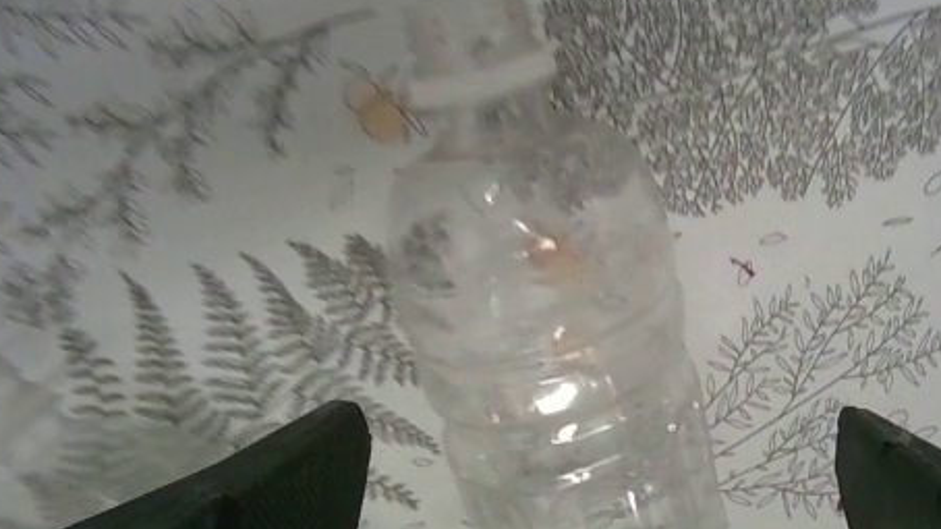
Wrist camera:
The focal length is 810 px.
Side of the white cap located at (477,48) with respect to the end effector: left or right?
left
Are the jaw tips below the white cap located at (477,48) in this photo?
yes
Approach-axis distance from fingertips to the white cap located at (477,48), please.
9.7 centimeters
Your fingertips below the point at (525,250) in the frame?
yes
